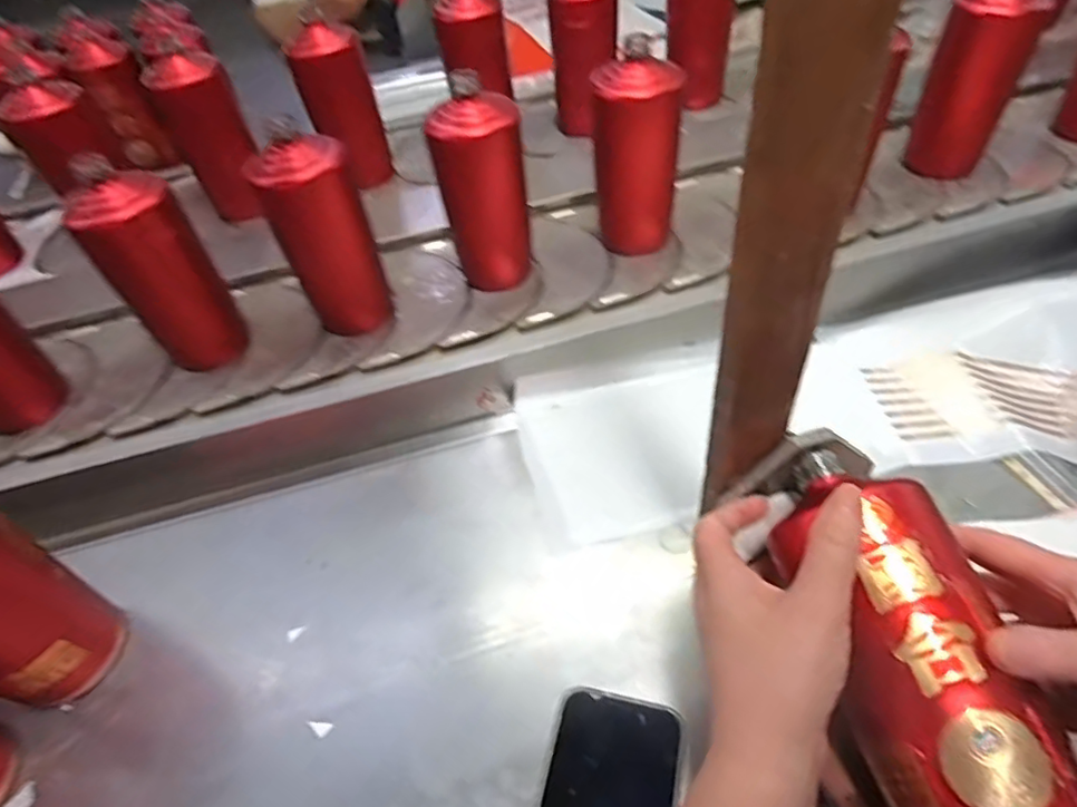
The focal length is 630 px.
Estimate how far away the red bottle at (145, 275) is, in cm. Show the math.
Edge pixels: (77, 155), (235, 361)
True size ≈ 22.7 cm
Size in pixels = √((235 − 77)² + (361 − 155)²) = 260 px
Distance = focal length × true size ÷ size in pixels = 630 × 22.7 ÷ 260 = 55.0 cm
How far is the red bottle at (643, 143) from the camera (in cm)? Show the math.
Edge pixels: (637, 57), (637, 256)
True size ≈ 19.1 cm
Size in pixels = 256 − 57 = 199 px
Distance = focal length × true size ÷ size in pixels = 630 × 19.1 ÷ 199 = 60.5 cm
